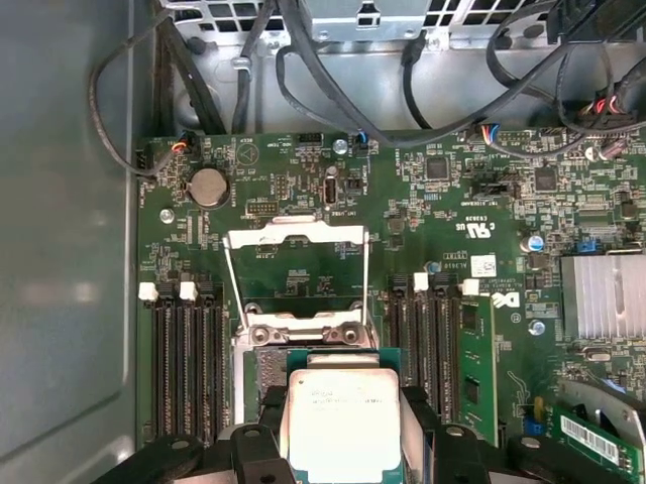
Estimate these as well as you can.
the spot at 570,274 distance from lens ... 20.1 centimeters
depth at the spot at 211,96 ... 23.1 centimeters
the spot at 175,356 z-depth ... 20.8 centimeters
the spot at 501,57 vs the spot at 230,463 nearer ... The spot at 230,463
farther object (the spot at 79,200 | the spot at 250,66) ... The spot at 250,66
